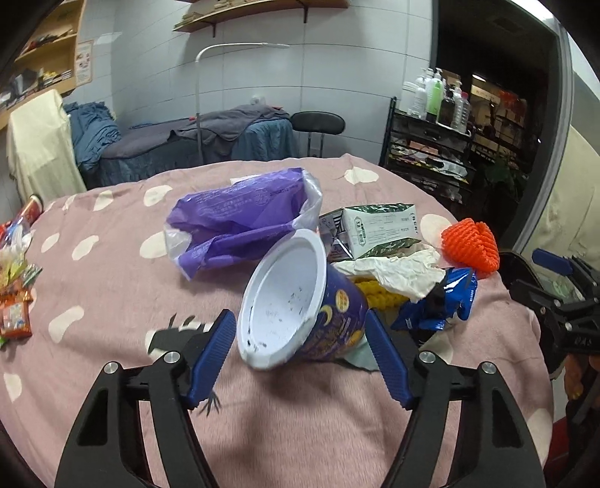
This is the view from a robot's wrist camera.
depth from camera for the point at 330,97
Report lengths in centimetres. 114.2 cm
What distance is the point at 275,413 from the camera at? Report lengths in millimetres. 124 mm
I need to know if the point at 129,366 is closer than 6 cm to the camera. no
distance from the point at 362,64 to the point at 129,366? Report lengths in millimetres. 1499 mm
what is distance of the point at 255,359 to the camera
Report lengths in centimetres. 12.5 cm
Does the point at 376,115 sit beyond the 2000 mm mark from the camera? no
